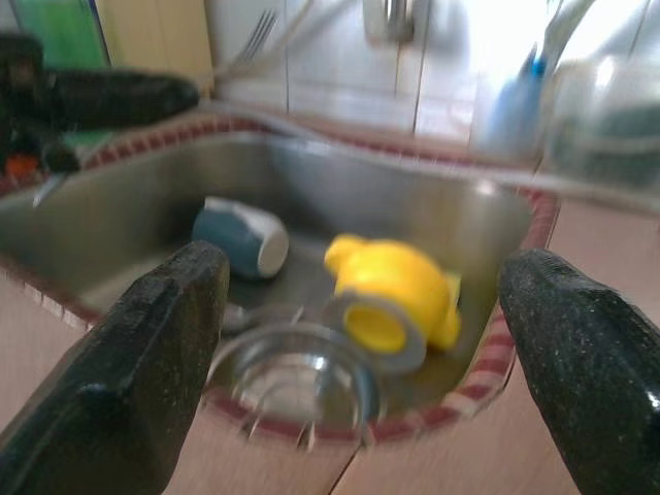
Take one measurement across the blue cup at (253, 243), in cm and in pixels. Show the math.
True size ~ 11.4 cm
Endpoints: (195, 220), (286, 257)
Size in pixels = sqrt((286 - 195)**2 + (257 - 220)**2) = 98 px
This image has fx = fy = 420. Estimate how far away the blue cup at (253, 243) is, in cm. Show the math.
Depth = focal length * true size / size in pixels = 420 * 11.4 / 98 = 48.9 cm
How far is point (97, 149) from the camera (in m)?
0.43
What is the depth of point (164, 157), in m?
0.47
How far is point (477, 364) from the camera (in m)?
0.18
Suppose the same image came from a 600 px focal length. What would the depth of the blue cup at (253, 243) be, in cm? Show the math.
Depth = focal length * true size / size in pixels = 600 * 11.4 / 98 = 69.8 cm
